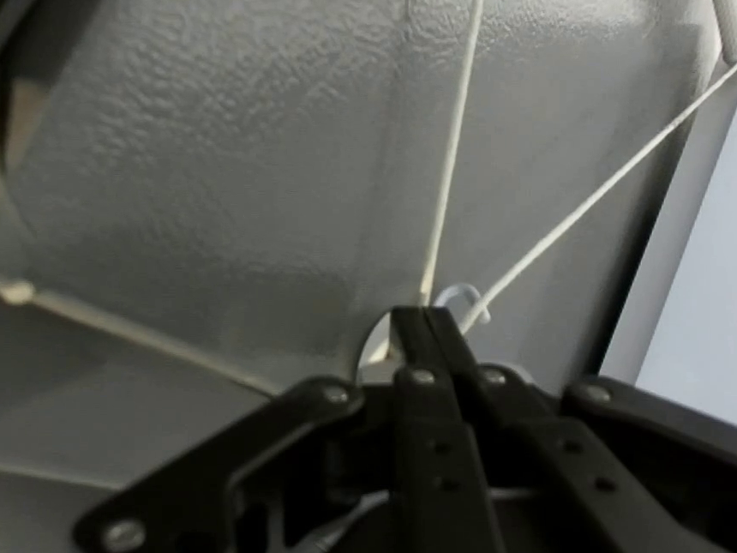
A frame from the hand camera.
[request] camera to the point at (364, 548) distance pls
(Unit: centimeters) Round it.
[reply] approximately 9 cm
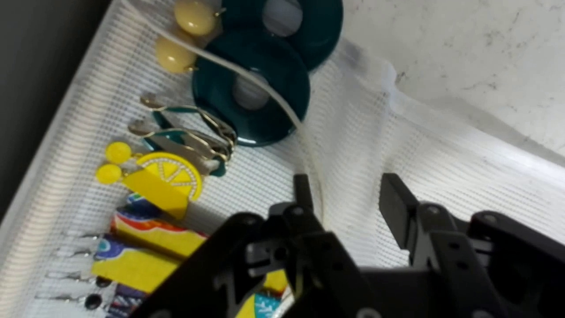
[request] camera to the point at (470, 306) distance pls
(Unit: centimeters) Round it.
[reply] approximately 7 cm
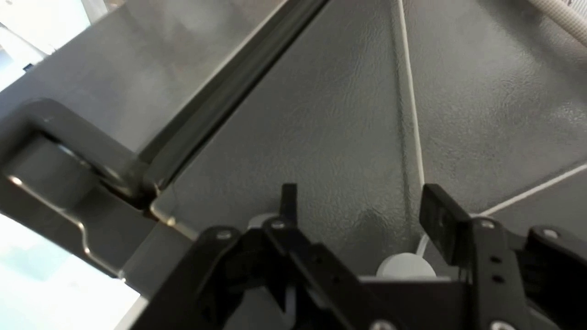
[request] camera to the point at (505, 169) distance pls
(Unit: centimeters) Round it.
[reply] approximately 23 cm
